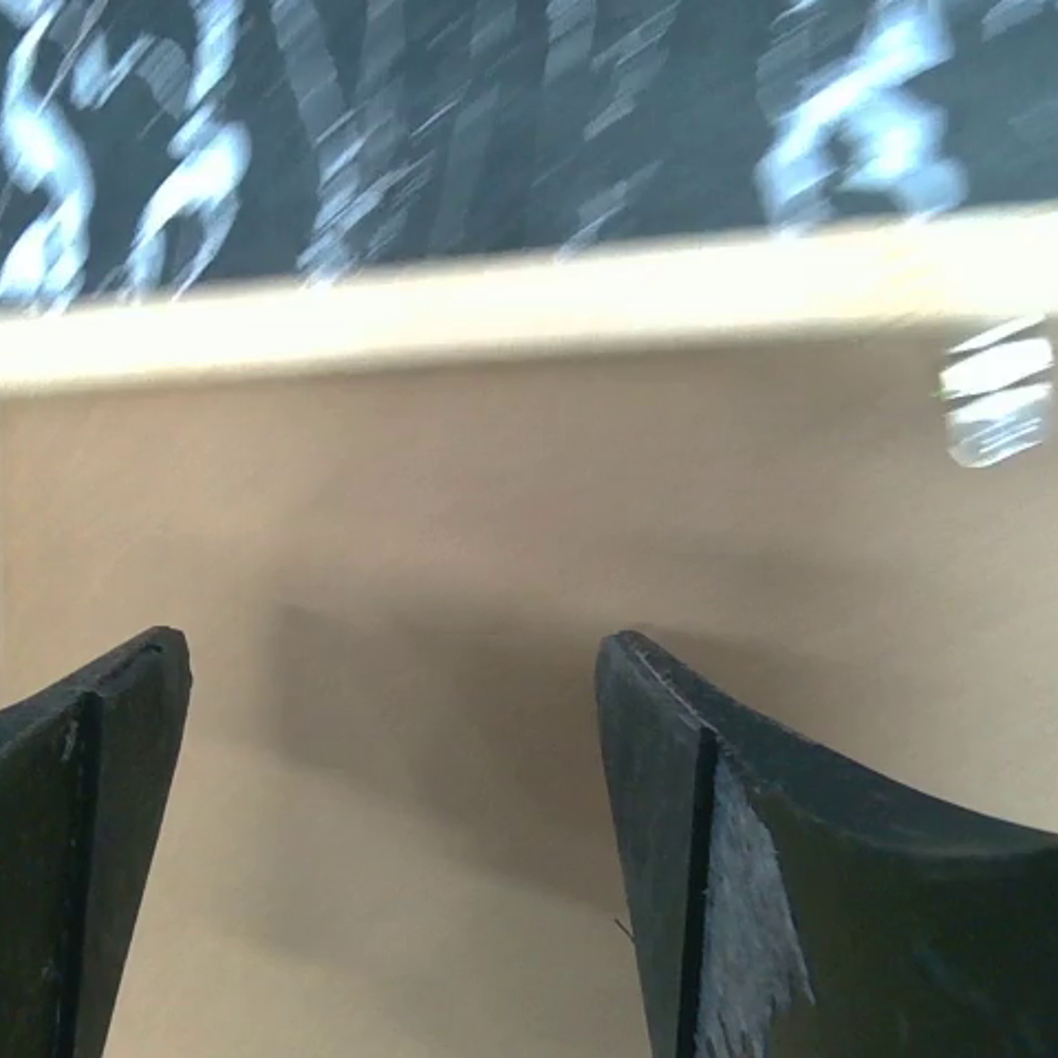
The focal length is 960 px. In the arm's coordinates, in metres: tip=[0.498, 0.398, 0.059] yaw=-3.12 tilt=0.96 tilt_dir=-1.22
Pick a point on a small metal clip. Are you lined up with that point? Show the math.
Small metal clip: at (995, 375)
Spot straight below the gripper: (443, 639)
Offset right in the image ≈ 0.087 m
Offset up in the image ≈ 0.040 m
Image right, in the arm's axes = (cos(yaw), sin(yaw)) = (cos(-3.12), sin(-3.12)) = (-1.000, -0.022)
Image up, in the arm's axes = (-sin(yaw), cos(yaw)) = (0.022, -1.000)
Move = offset right · image right + offset up · image up = 0.087 · (-1.000, -0.022) + 0.040 · (0.022, -1.000) = (-0.086, -0.042) m
Target = tip + move = (0.498, 0.398) + (-0.086, -0.042) = (0.412, 0.356) m
Length of the move = √((-0.086)² + (-0.042)²) = 0.096 m
Lined up (within 0.02 m)? 0.096 ≥ 0.02, so no
